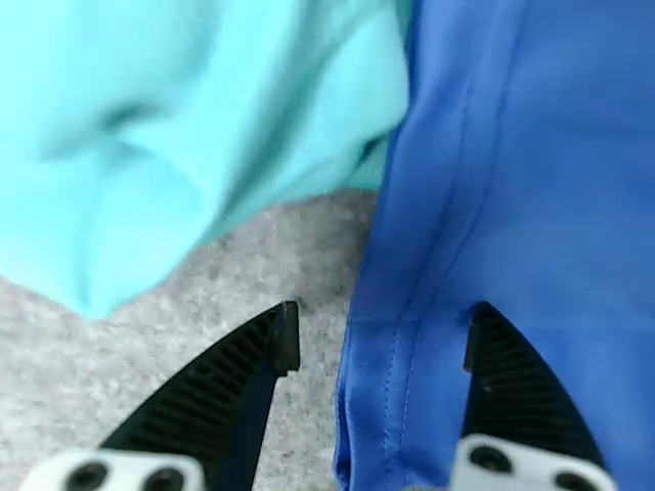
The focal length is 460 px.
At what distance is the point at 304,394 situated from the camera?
0.147 m

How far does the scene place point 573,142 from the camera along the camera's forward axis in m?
0.106

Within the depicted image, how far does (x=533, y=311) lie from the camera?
0.129m

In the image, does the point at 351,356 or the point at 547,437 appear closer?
the point at 547,437

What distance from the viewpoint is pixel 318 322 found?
0.434ft

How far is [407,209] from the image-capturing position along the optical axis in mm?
111

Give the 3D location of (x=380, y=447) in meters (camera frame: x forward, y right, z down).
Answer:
(0.146, 0.020, 0.065)

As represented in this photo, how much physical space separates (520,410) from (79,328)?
0.114m

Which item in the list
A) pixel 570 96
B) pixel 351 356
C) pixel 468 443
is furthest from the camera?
pixel 351 356

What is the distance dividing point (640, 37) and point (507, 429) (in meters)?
0.084

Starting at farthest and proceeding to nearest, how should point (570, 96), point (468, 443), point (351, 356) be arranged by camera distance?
1. point (351, 356)
2. point (570, 96)
3. point (468, 443)

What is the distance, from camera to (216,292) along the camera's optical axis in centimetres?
12.6

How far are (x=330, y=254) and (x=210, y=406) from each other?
0.049 metres

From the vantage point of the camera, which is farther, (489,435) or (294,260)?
(294,260)

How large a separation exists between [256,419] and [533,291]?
0.080 metres

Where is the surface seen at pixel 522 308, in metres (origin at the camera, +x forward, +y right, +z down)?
(0.129, 0.057, 0.019)

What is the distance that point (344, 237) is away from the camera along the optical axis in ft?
0.391

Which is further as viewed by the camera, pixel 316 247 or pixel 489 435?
pixel 316 247

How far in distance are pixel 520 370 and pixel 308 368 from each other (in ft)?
0.210

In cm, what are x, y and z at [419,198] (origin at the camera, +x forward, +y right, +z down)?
(11.0, 2.4, -1.0)

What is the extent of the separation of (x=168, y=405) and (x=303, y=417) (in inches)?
2.85

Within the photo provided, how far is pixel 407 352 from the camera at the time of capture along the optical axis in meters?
0.135

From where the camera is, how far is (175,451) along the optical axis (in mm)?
81
